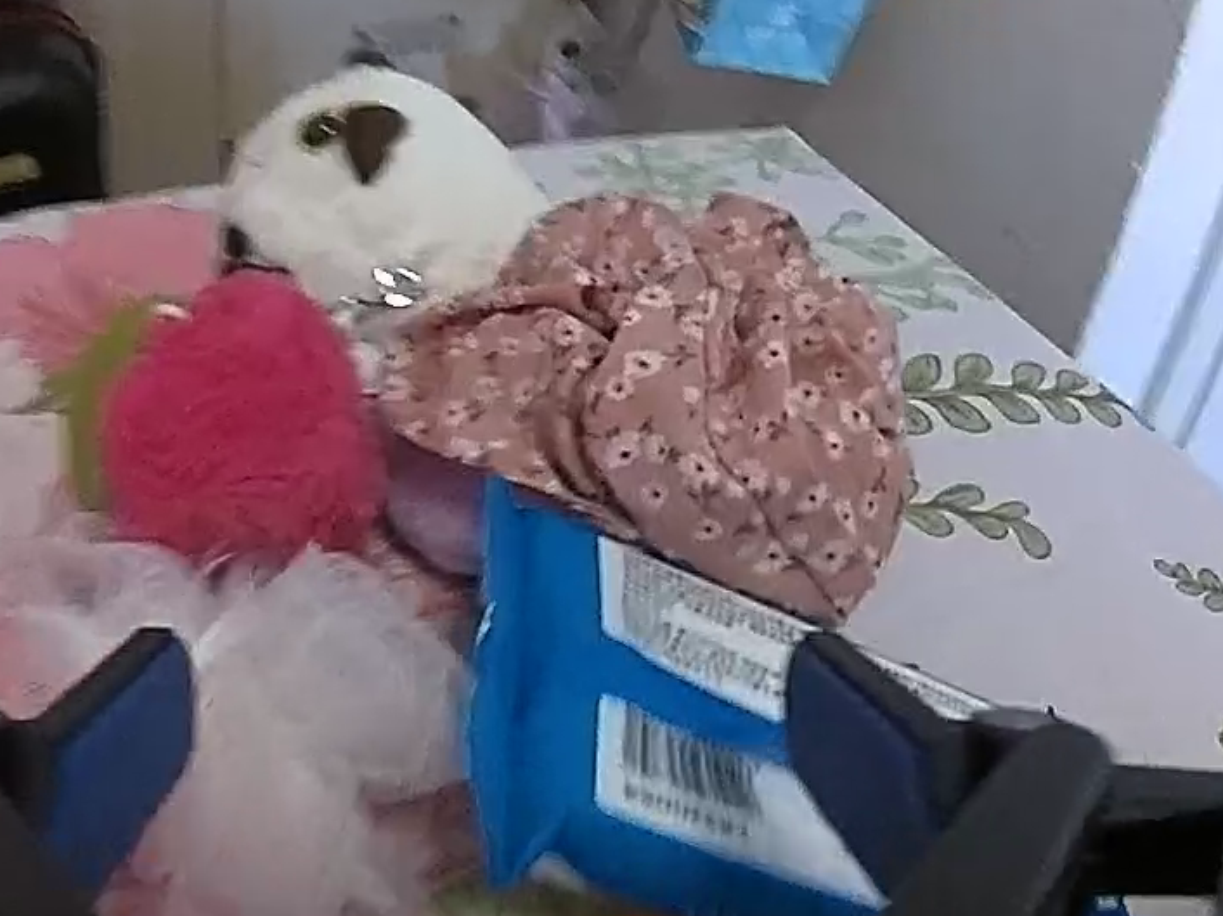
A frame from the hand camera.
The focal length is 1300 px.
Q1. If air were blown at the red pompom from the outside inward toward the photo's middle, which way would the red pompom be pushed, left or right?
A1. Right.

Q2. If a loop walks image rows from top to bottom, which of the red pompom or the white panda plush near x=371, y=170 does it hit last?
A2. The red pompom.

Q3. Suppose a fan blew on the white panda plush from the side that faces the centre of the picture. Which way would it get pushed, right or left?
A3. Left.

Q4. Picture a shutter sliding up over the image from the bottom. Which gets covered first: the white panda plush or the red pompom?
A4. The red pompom.

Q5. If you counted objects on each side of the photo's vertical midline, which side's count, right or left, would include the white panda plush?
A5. Left.

